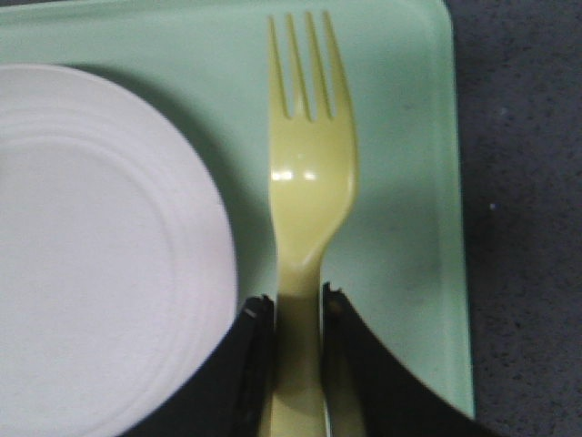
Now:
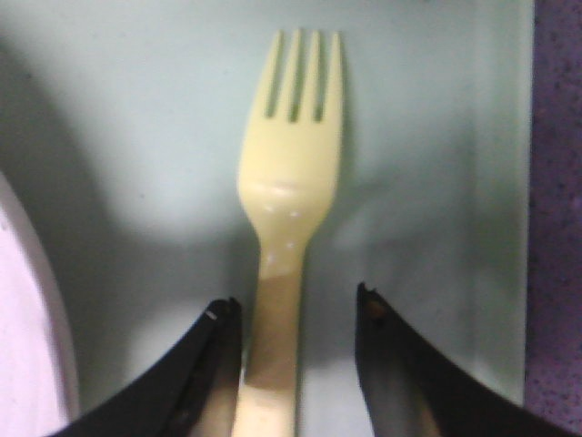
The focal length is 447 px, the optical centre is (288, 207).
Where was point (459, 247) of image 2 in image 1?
[432, 230]
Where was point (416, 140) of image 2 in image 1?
[406, 174]
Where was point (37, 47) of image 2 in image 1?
[216, 130]
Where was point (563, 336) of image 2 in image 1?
[495, 282]
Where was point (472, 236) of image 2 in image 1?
[439, 224]
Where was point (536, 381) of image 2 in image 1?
[483, 310]
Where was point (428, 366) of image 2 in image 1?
on the gripper
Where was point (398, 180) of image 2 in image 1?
[397, 194]
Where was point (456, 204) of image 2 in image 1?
[429, 207]
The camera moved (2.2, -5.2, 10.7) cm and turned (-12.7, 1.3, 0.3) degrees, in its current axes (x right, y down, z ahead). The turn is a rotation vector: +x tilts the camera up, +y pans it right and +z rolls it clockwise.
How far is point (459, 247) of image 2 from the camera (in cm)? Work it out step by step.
Same point in image 1: (432, 230)
Lens distortion: small
Without the rotation = (432, 230) rotated by (12.7, -1.3, -0.3) degrees = (423, 130)
Shift in y = 130 - 247 = -117 px
Pixels from centre = 130 - 207 = -77 px
Depth = (focal length · move down - pixels from centre · move ahead) / shift = (447 · (-5.2) - (-77) · 10.7) / (-117) = (-2324.4 - (-823.9)) / (-117) = -1500.5 / (-117) = 12.8 cm
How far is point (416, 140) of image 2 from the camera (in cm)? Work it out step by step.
Same point in image 1: (406, 174)
Lens distortion: small
Without the rotation = (406, 174) rotated by (12.7, -1.3, -0.3) degrees = (399, 71)
Shift in y = 71 - 140 = -69 px
Pixels from centre = 71 - 207 = -136 px
Depth = (focal length · move down - pixels from centre · move ahead) / shift = (447 · (-5.2) - (-136) · 10.7) / (-69) = (-2324.4 - (-1455.2)) / (-69) = -869.2 / (-69) = 12.6 cm
